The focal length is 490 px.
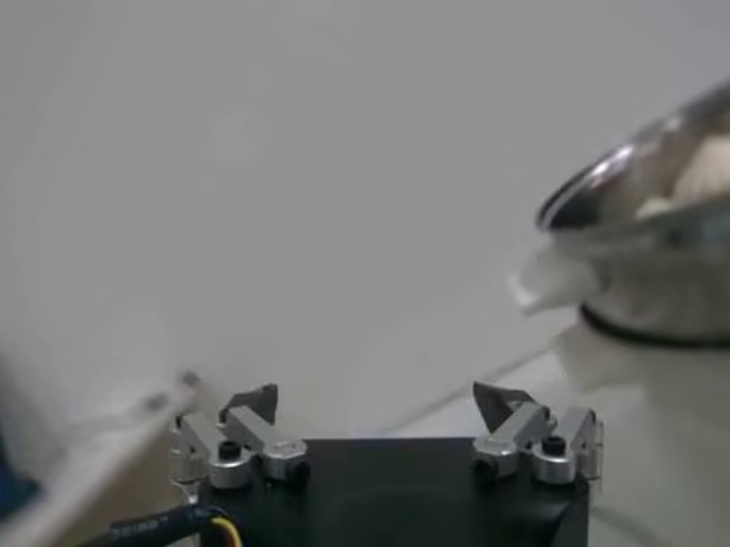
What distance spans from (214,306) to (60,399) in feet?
0.974

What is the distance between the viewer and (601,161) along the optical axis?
1.335 feet

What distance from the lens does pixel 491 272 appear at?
647 mm

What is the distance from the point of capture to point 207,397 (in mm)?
709

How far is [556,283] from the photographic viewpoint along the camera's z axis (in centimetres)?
28.7

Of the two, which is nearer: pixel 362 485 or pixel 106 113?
pixel 362 485

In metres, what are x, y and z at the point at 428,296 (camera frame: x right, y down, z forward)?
(0.085, 0.031, 0.659)

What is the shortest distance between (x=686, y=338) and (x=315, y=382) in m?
0.520

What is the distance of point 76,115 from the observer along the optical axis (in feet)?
2.118

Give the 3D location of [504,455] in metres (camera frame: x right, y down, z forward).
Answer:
(0.043, 0.056, 0.151)

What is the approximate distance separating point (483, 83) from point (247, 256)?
0.377 metres

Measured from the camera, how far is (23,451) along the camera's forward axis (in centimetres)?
74.8

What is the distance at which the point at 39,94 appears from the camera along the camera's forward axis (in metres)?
0.642

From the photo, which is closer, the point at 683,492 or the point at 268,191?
the point at 683,492

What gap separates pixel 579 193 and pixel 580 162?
0.260 m

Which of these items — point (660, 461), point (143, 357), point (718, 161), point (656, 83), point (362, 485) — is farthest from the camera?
point (143, 357)

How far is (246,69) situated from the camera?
0.622 metres

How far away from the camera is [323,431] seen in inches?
27.73

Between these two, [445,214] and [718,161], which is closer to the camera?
[718,161]

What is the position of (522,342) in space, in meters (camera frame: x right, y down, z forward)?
(0.211, 0.093, 0.661)

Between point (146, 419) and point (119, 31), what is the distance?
499 millimetres

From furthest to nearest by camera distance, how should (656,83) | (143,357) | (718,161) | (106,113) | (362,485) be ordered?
(143,357), (106,113), (656,83), (718,161), (362,485)

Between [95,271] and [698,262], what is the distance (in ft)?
2.331
